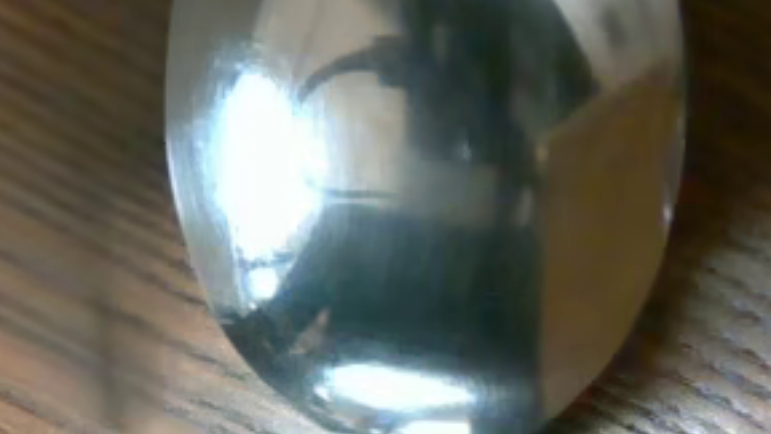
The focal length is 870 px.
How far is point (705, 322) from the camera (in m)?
0.086
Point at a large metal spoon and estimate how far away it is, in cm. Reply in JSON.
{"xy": [426, 49], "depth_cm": 6.9}
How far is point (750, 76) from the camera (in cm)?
7.6
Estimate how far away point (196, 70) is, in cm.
7.7
